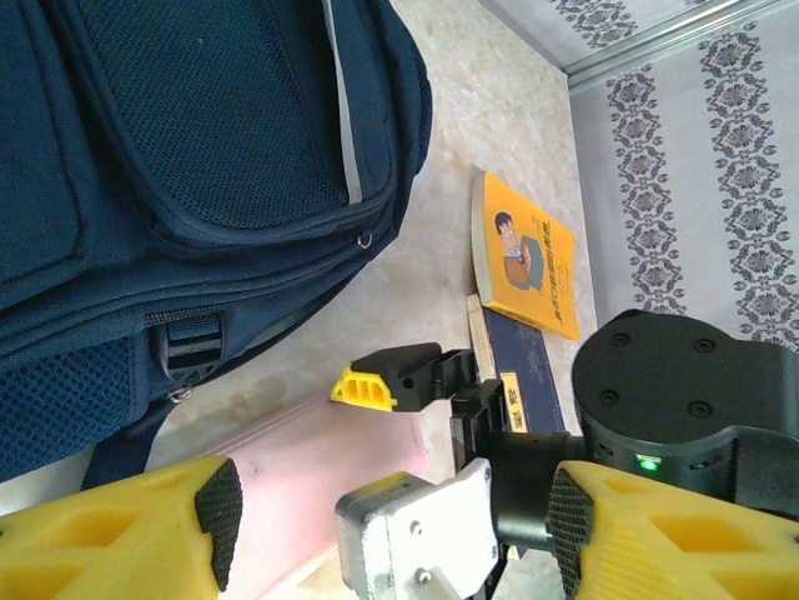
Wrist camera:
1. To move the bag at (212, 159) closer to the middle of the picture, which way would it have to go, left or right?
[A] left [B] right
[B] right
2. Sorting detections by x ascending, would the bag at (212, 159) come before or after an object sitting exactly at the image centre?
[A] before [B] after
[A] before
